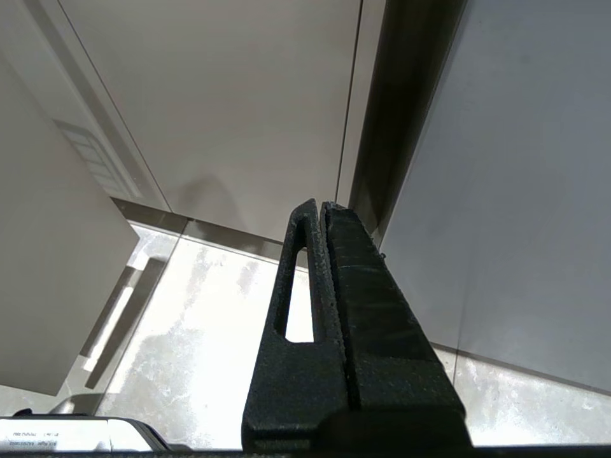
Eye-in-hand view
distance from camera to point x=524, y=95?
approx. 269mm

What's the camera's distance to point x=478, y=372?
approx. 786mm

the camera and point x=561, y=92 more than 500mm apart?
nope

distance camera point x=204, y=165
approx. 612mm

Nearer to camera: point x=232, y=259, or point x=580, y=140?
point x=580, y=140

